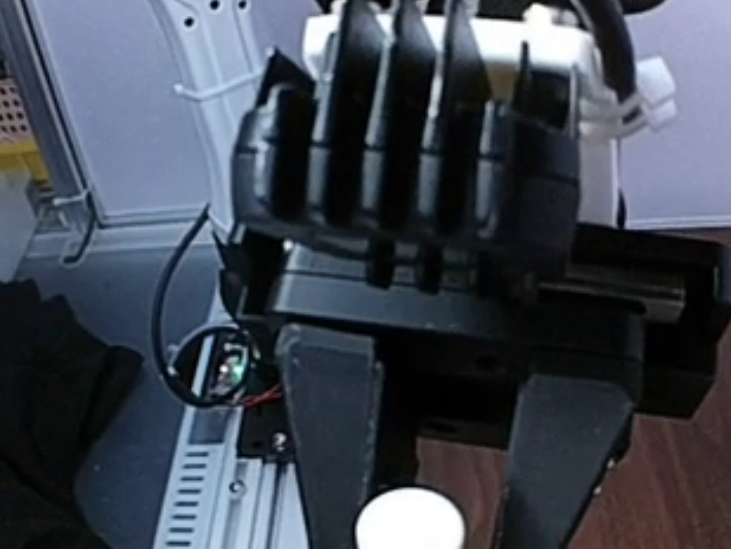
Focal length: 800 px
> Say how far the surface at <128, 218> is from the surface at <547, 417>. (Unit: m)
0.736 metres.
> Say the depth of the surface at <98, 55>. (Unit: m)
0.698 metres.
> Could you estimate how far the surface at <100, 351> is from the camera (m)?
0.623 metres.
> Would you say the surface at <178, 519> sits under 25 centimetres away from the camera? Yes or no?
No.
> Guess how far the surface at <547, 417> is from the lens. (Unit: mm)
133 millimetres.
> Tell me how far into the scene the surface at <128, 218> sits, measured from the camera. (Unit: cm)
81.0 centimetres.
